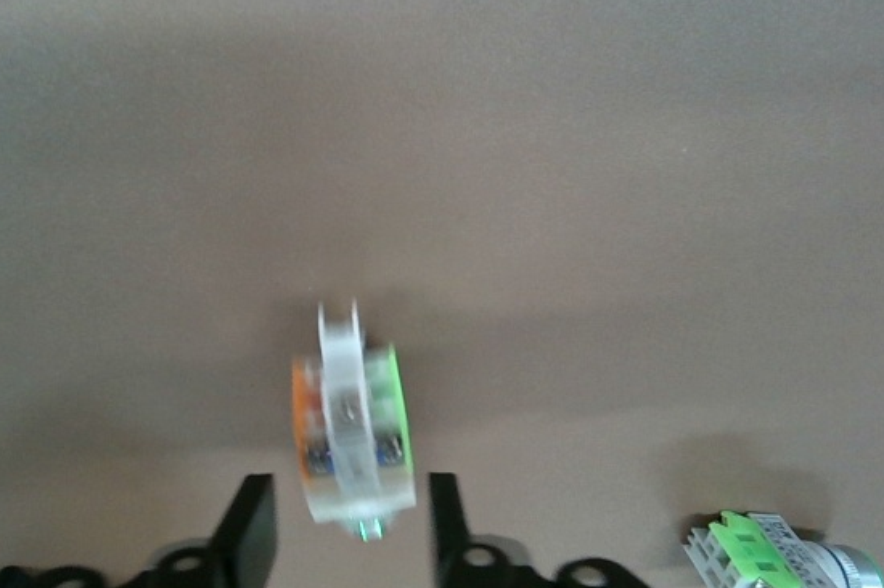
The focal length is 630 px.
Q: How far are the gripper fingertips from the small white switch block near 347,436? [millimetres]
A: 20 mm
